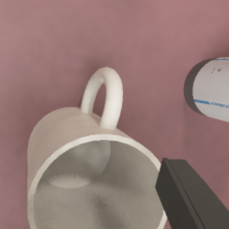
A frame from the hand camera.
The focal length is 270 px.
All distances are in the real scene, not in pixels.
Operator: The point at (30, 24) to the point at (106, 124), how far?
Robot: I get 12.4 centimeters.
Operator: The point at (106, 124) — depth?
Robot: Around 16.2 centimeters.
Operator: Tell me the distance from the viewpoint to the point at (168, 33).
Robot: That's 26.6 centimeters.
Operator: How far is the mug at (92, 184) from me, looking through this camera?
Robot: 25.7 centimeters from the camera.
